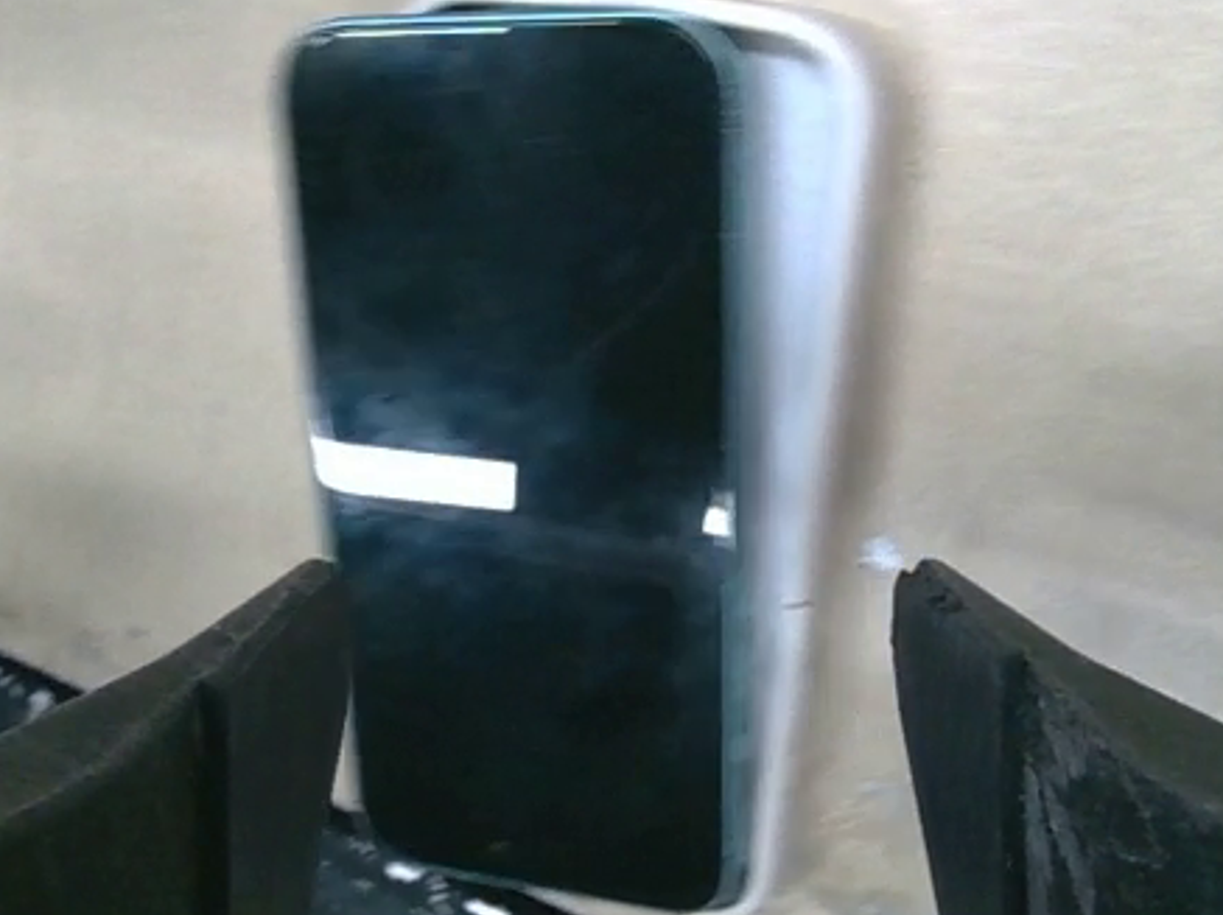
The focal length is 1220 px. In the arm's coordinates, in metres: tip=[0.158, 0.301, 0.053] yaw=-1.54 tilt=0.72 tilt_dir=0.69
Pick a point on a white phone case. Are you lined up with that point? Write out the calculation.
White phone case: at (807, 113)
Going straight down, the gripper lands at: (742, 489)
Error right in the image: about 0.005 m
Error up in the image: about 0.053 m
Image right, in the arm's axes = (cos(yaw), sin(yaw)) = (cos(-1.54), sin(-1.54)) = (0.031, -1.000)
Image up, in the arm's axes = (-sin(yaw), cos(yaw)) = (1.000, 0.031)
Move = error right * image right + error up * image up = 0.005 * (0.031, -1.000) + 0.053 * (1.000, 0.031) = (0.053, -0.003) m
Target = tip + move = (0.158, 0.301) + (0.053, -0.003) = (0.211, 0.298) m
Length of the move = sqrt(0.053^2 + (-0.003)^2) = 0.053 m
Lined up (within 0.02 m)? 0.053 >= 0.02, so no
